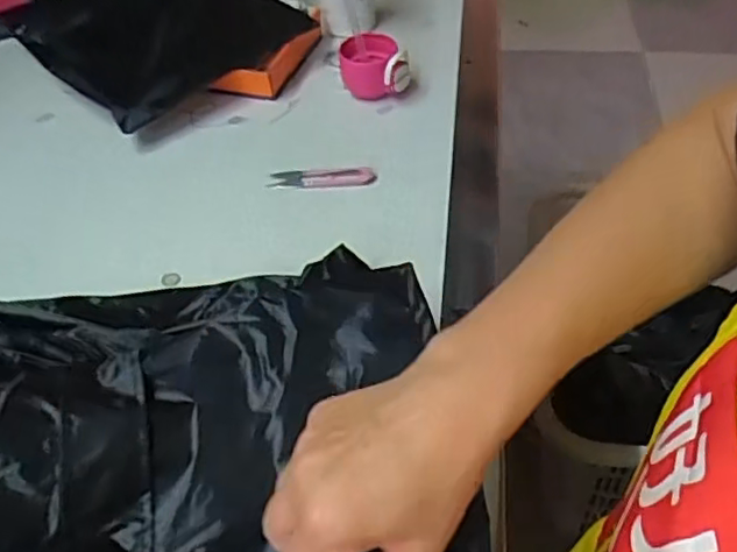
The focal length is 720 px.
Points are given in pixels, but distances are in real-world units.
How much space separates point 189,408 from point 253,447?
2.28 inches

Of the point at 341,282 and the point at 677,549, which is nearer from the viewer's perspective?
the point at 677,549

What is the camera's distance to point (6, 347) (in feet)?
1.807

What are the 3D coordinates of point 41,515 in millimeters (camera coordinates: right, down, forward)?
(-195, 143, 442)

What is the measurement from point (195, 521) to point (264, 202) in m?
0.332

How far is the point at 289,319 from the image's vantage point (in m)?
0.492

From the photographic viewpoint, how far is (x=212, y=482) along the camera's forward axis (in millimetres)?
463

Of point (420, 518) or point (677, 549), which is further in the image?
point (420, 518)

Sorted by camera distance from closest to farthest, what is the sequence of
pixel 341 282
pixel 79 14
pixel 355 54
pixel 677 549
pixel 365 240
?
pixel 677 549, pixel 341 282, pixel 365 240, pixel 355 54, pixel 79 14

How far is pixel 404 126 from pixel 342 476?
54.1 centimetres

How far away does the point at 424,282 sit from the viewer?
25.70 inches

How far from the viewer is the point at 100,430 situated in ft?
1.542

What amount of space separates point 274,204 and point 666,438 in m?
0.497

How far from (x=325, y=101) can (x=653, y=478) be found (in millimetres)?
627

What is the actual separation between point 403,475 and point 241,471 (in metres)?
0.201

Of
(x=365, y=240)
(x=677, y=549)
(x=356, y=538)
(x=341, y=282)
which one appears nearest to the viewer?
(x=677, y=549)

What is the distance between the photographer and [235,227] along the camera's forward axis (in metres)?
0.682

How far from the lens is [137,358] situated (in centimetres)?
51.3

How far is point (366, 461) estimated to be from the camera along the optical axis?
0.289 m

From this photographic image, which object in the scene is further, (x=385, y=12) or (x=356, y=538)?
(x=385, y=12)

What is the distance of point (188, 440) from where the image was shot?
478 mm

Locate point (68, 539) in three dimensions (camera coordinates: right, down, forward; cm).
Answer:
(-17.8, 15.7, 43.8)

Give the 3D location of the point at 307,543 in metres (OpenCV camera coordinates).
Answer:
(-0.024, 0.107, 0.289)
